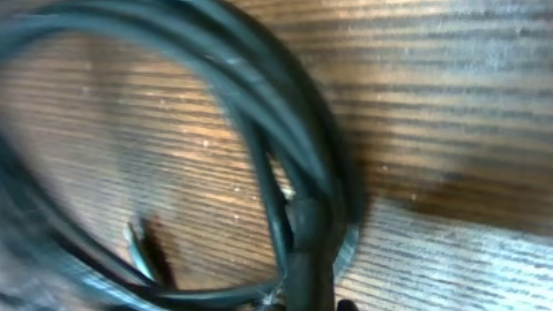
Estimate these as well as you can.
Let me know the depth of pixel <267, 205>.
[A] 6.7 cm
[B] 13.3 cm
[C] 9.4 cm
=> B
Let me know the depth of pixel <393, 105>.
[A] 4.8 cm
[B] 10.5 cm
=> B
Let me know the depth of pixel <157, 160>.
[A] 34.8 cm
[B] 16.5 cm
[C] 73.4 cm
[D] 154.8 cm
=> B
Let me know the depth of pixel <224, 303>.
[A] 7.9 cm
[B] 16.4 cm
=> B
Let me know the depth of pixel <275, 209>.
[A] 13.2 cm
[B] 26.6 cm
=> A
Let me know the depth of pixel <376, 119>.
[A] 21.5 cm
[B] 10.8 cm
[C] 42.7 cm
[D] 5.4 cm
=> B
